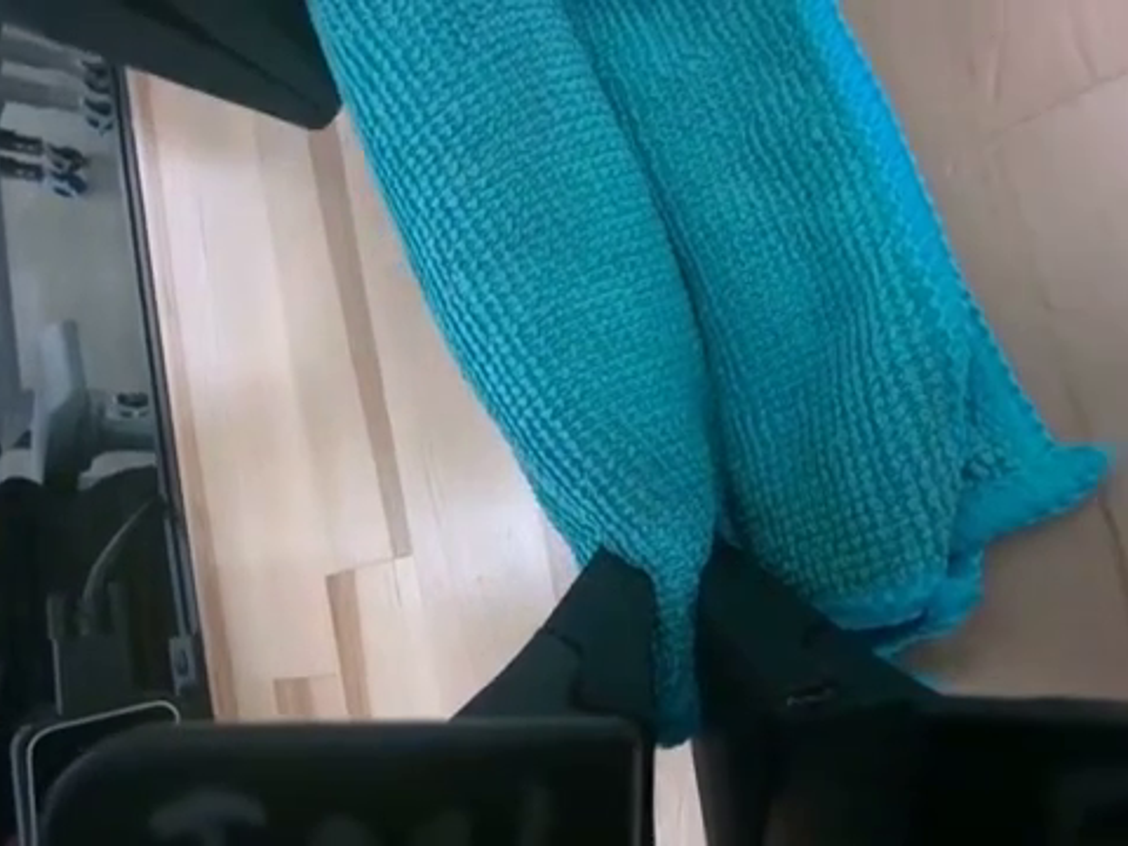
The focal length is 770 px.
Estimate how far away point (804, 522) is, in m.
0.102
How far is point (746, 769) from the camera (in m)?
0.067
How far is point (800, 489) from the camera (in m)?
0.103
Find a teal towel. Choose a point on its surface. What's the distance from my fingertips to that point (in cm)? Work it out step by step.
Where the fingertips would meet: pixel (647, 556), depth ≈ 10.9 cm
Teal towel: pixel (720, 339), depth ≈ 11.1 cm
Forward = object depth - fingertip depth = 11.1 - 10.9 = 0.2 cm
Right of the fingertips ≈ 1.1 cm
Down from the fingertips ≈ -3.1 cm
Total distance = √(forward² + right² + down²) = √(0.2² + 1.1² + (-3.1)²) = 3.3 cm
